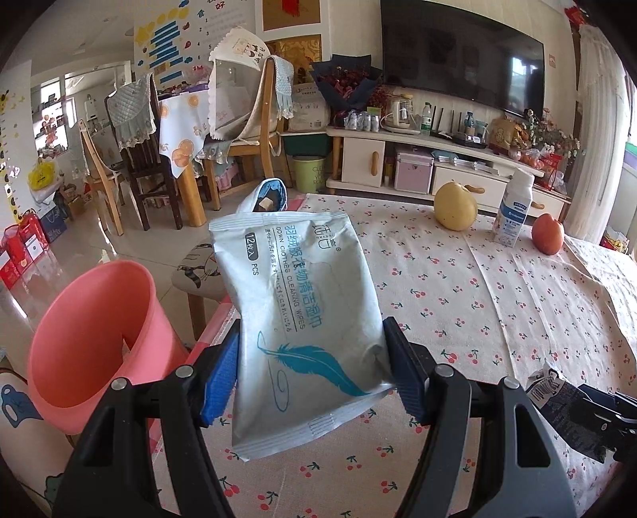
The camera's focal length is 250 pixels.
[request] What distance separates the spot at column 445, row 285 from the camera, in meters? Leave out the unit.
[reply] 0.267
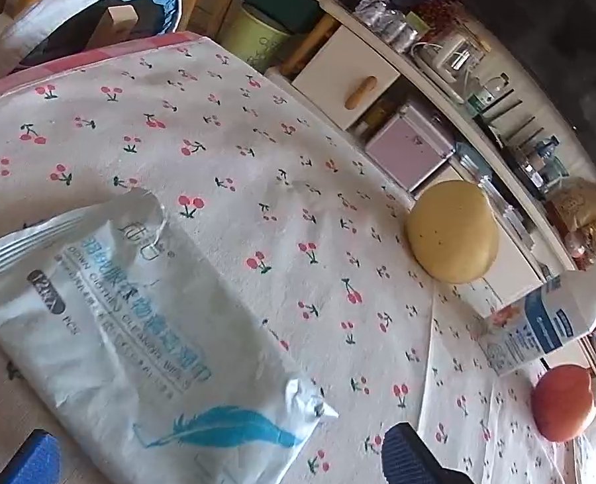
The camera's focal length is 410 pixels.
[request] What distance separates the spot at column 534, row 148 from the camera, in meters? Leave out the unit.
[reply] 1.390
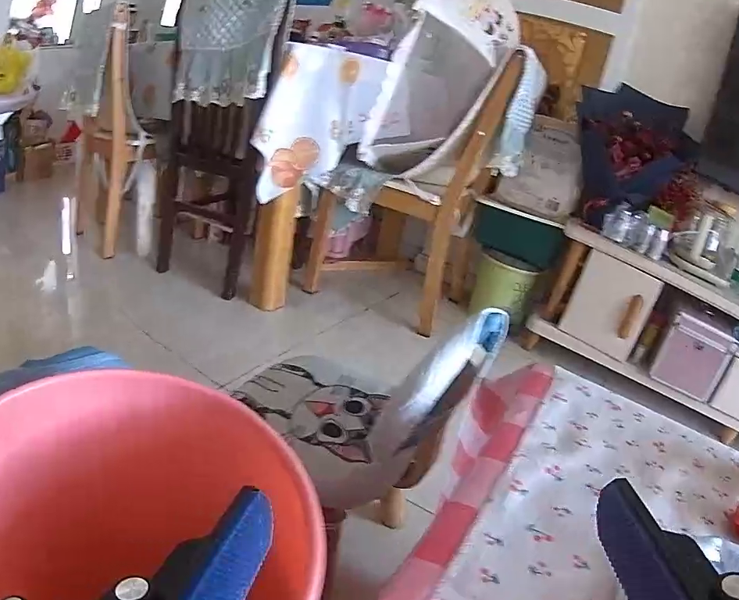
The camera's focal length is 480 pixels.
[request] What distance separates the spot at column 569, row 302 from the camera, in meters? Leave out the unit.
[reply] 1.392
